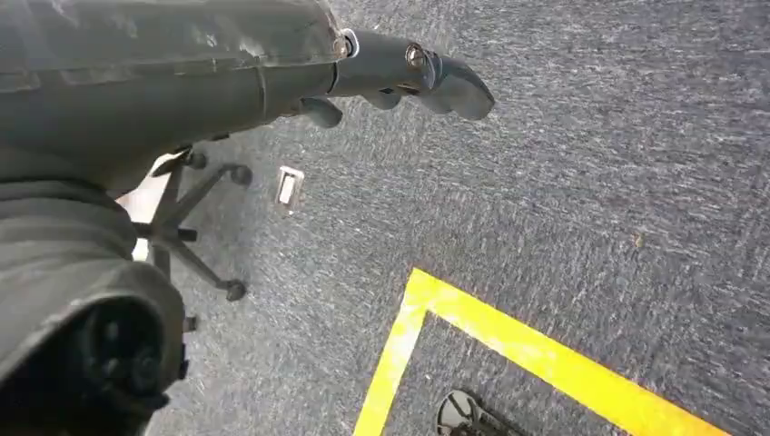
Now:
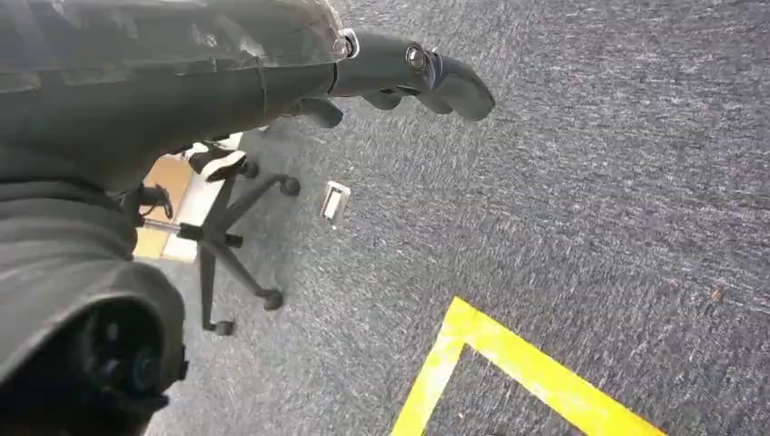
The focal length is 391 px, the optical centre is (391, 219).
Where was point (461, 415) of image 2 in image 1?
[428, 376]
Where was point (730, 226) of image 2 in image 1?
[648, 180]
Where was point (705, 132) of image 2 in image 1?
[625, 96]
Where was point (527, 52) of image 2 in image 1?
[465, 26]
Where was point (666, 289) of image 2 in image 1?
[599, 240]
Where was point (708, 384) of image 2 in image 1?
[636, 319]
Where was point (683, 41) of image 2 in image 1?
[603, 12]
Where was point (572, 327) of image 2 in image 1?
[522, 284]
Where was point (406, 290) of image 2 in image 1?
[367, 266]
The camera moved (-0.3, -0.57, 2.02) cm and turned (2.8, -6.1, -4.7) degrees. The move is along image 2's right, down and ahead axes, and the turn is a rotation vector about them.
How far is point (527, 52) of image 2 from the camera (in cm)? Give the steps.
In image 1: (465, 26)
Lens distortion: small
Corrected for the turn = (465, 26) rotated by (-2.8, 6.1, 4.7) degrees = (522, 53)
Shift in x = 522 - 527 = -5 px, too small to triangulate
Depth by eye ≈ 67.7 cm
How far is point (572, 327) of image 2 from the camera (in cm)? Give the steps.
In image 1: (522, 284)
Lens distortion: small
Corrected for the turn = (522, 284) rotated by (-2.8, 6.1, 4.7) degrees = (565, 320)
Shift in x = 565 - 572 = -7 px, too small to triangulate
Depth by eye ≈ 53.0 cm
